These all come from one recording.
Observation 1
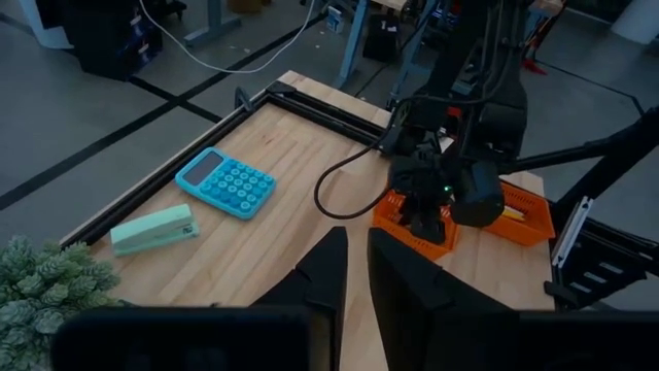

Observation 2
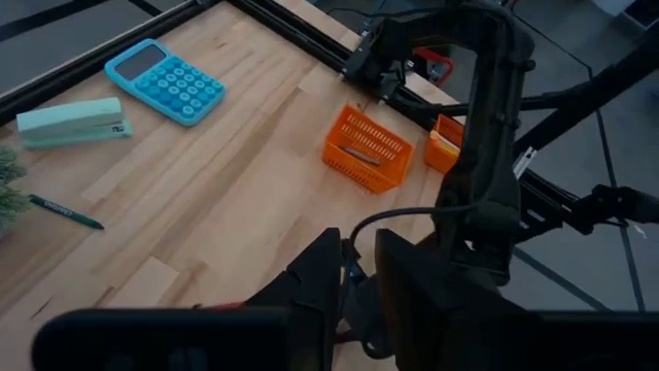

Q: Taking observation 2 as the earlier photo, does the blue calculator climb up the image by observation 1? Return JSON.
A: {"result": "no"}
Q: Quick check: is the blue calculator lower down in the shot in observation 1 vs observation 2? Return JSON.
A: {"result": "yes"}
